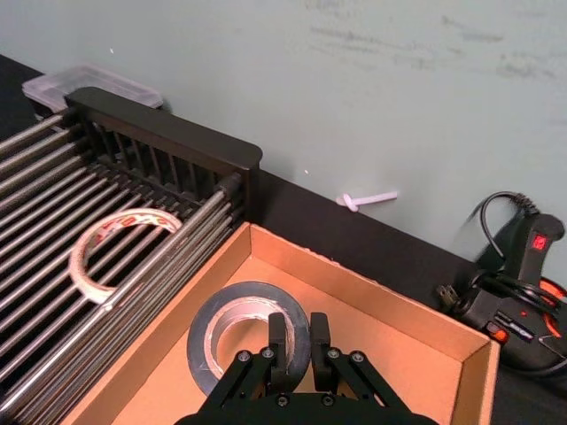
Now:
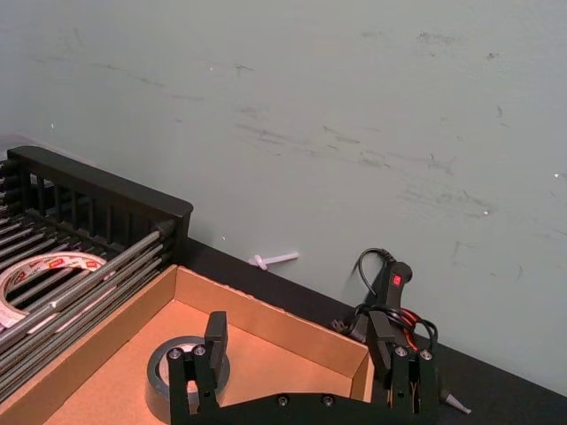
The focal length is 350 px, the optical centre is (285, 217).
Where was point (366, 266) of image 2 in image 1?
[491, 213]
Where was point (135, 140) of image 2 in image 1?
[195, 60]
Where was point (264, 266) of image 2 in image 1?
[354, 207]
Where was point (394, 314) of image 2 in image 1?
[530, 293]
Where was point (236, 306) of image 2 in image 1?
[320, 271]
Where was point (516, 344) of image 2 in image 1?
out of view
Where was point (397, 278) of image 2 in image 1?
[540, 239]
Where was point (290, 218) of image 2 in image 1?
[386, 151]
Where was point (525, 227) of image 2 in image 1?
out of view
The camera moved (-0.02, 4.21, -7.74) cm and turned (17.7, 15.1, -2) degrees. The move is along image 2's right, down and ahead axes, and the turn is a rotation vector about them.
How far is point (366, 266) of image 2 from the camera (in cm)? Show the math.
Same point in image 1: (491, 213)
Lens distortion: small
Corrected for the turn = (491, 213) rotated by (-17.7, -15.1, 2) degrees = (385, 325)
Shift in y = 325 − 266 = 59 px
Pixels from centre = 325 − 217 = 108 px
Depth = (focal length × move down − pixels from centre × move ahead) / shift = (350 × 4.21 − 108 × (-7.74)) / 59 = (1473.5 − (-835.92)) / 59 = 2309.42 / 59 = 39.1 cm
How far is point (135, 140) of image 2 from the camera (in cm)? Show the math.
Same point in image 1: (195, 60)
Lens distortion: small
Corrected for the turn = (195, 60) rotated by (-17.7, -15.1, 2) degrees = (104, 164)
Shift in x = 104 − 135 = -31 px
Pixels from centre = 104 − 285 = -181 px
Depth = (focal length × move right − pixels from centre × move ahead) / shift = (350 × (-0.02) − (-181) × (-7.74)) / (-31) = (-7 − 1400.94) / (-31) = -1407.94 / (-31) = 45.4 cm
